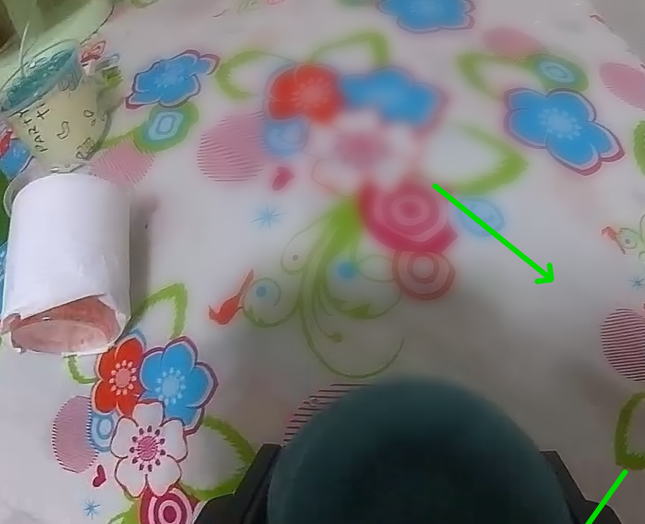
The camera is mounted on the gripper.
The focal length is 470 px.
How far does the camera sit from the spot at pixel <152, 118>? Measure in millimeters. 312 mm
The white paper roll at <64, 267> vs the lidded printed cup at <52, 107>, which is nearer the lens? The white paper roll
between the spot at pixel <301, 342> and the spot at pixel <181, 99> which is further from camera The spot at pixel <181, 99>
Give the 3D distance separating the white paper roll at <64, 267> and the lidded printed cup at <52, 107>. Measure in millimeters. 145 mm
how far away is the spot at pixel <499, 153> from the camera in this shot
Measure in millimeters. 251 mm
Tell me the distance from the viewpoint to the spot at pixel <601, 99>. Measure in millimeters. 278 mm
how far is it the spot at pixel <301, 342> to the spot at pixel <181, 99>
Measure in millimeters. 216 mm
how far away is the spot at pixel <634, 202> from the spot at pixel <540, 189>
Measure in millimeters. 60 mm
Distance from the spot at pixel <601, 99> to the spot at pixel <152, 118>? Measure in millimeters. 319 mm
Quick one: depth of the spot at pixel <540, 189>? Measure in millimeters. 235 mm
